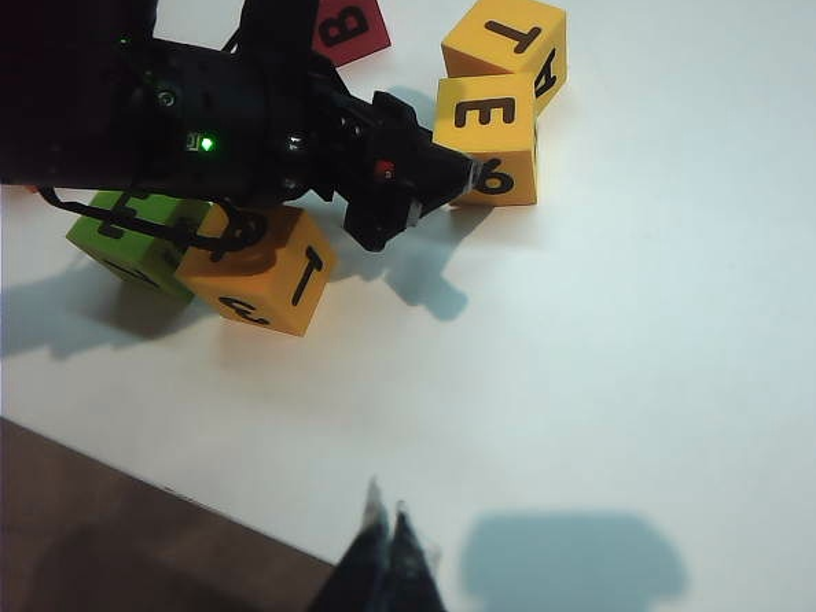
gripper has to go right for the green cube?
No
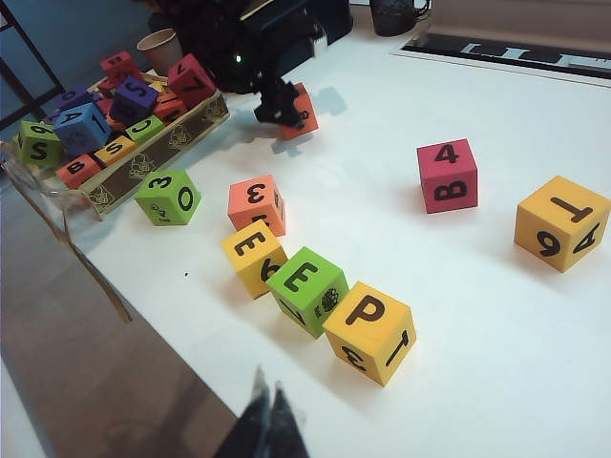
gripper has to go right for the yellow cube at (560, 219)?
Yes
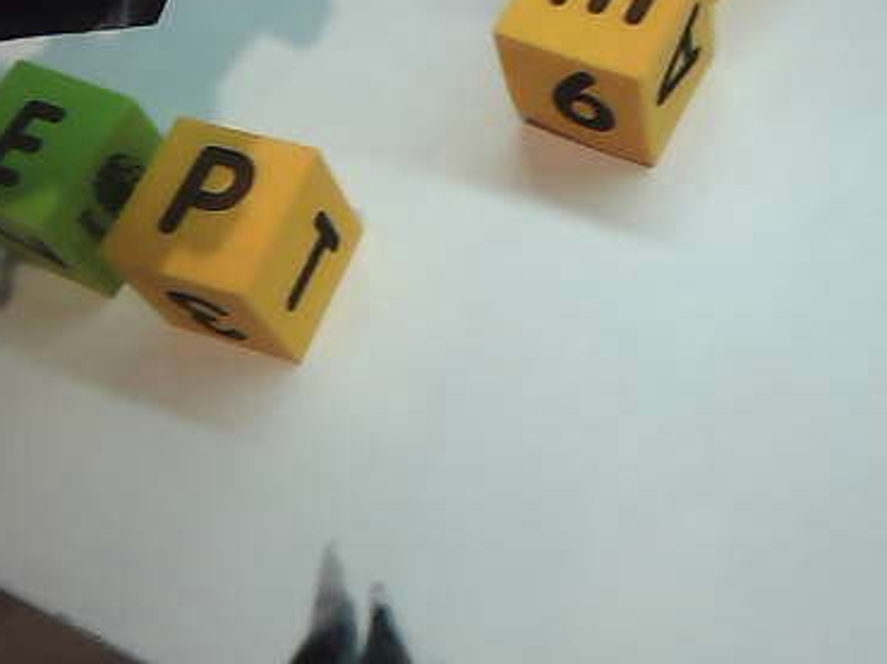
gripper has to go right for the green cube at (44, 168)?
No
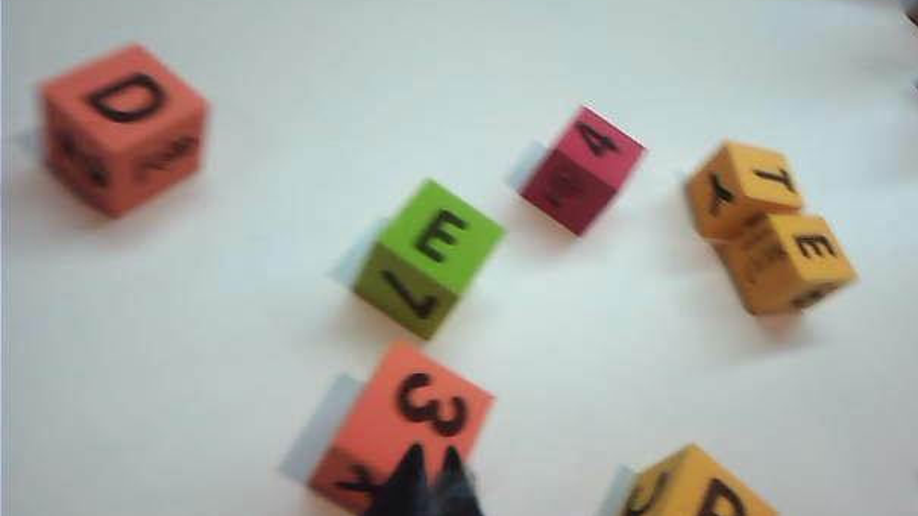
gripper has to go right for the green block at (430, 252)?
No
